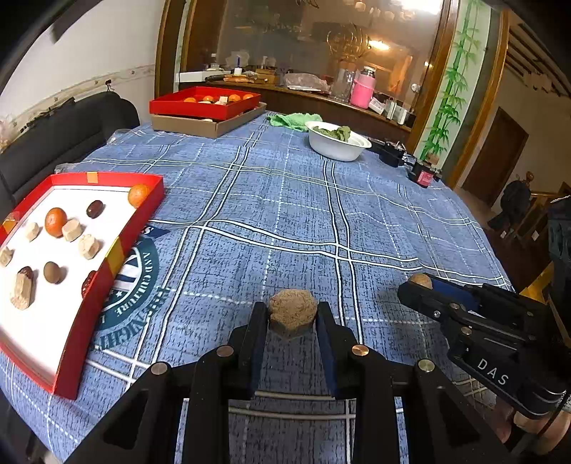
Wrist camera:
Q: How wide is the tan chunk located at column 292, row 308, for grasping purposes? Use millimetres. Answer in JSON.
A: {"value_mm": 24}
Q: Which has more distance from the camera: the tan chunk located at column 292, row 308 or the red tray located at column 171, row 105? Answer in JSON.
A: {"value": "red tray"}
